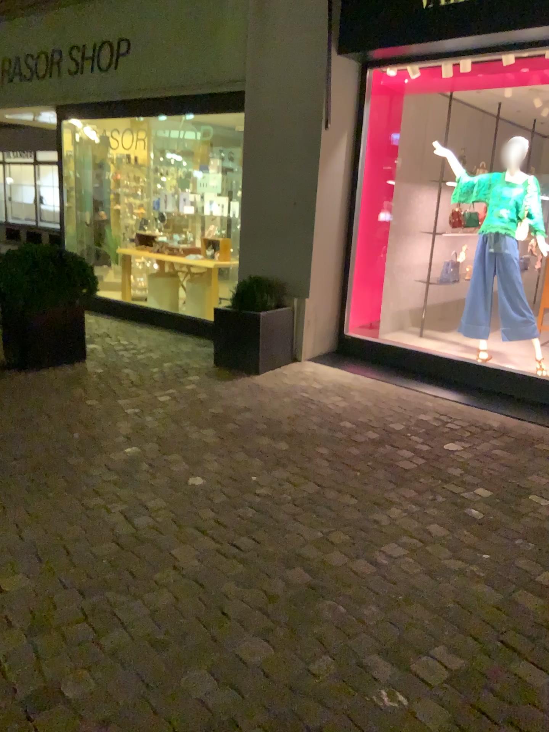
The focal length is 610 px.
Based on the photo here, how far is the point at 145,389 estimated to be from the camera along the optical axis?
177 inches

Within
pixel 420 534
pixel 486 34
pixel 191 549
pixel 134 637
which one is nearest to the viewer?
pixel 134 637

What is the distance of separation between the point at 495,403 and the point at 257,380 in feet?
6.00

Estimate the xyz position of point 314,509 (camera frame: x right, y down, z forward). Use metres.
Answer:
(0.19, 0.71, 2.88)

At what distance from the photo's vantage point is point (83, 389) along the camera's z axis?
4445mm

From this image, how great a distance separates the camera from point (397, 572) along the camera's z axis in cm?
241

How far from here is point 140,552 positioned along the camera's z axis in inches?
97.6

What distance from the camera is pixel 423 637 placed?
2049 mm

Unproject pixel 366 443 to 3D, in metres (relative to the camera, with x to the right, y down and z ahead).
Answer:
(0.56, 0.52, 3.70)

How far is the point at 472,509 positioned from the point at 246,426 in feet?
4.95

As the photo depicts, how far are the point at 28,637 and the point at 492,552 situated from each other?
1808 mm

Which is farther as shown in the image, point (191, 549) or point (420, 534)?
point (420, 534)

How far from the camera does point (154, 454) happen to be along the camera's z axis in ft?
11.2

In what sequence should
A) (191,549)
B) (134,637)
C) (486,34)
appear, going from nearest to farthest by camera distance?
(134,637), (191,549), (486,34)

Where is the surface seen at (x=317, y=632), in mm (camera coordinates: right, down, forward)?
(148, 921, 2053)

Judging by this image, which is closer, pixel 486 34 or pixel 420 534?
pixel 420 534

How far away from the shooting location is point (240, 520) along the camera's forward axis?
2.76 metres

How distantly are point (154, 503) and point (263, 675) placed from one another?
1.18 meters

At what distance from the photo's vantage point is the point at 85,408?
159 inches

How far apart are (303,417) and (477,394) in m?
1.56

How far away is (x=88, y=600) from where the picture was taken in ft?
7.10

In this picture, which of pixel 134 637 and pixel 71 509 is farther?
pixel 71 509

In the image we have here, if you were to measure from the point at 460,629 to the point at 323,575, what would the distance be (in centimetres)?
53
